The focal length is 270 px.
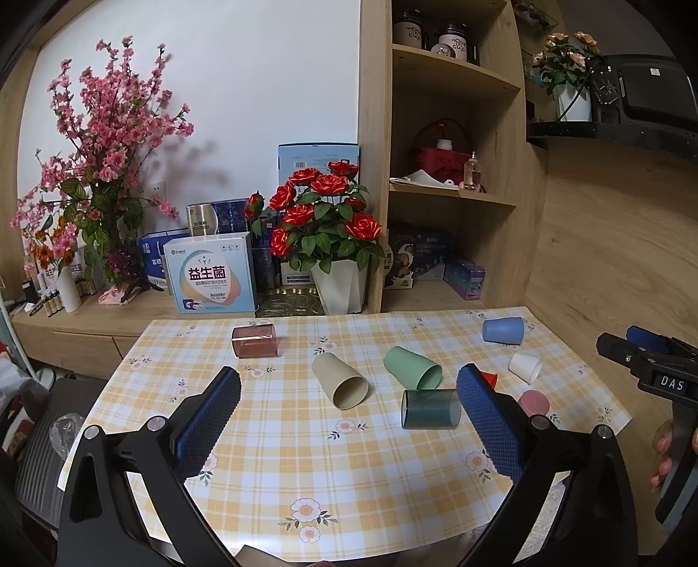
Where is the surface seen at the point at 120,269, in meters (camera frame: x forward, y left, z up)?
(0.801, 0.919, 0.083)

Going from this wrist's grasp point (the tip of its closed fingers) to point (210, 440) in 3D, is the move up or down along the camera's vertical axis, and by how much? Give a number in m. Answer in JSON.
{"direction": "down", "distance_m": 0.018}

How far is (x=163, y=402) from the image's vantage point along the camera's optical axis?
403 millimetres

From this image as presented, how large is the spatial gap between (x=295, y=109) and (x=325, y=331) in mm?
770

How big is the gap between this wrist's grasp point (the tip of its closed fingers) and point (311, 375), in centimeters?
41.9

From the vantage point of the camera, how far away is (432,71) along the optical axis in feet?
1.777

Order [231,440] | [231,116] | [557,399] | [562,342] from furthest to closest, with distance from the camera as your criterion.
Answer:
[231,116], [562,342], [557,399], [231,440]

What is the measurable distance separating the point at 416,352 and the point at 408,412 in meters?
0.237

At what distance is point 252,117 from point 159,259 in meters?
0.645

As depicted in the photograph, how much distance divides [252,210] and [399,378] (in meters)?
0.545

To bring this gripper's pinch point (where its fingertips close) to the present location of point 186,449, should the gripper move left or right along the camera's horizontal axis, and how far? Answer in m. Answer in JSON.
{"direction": "left", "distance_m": 0.048}

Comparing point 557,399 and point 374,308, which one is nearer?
point 557,399

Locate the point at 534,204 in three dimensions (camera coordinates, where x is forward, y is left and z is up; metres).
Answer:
(0.656, -0.583, 0.265)

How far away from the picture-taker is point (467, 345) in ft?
2.028

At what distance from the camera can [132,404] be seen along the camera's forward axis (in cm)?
37.5

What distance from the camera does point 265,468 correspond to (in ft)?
1.055

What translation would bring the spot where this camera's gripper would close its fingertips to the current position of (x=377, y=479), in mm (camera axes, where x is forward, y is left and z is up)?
(183, -44, -238)

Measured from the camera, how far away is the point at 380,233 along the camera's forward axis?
2.125 ft

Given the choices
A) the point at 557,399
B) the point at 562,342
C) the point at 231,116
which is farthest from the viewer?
the point at 231,116

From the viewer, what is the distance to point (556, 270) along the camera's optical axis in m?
0.640

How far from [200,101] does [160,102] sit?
0.641 feet

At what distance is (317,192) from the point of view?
1.787 feet

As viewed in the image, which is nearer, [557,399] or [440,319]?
[557,399]

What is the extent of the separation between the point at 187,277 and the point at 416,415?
0.719 m

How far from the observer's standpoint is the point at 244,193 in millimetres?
905

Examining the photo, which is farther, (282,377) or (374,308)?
(374,308)

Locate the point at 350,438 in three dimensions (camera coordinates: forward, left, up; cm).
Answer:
(38.5, -0.6, -23.8)
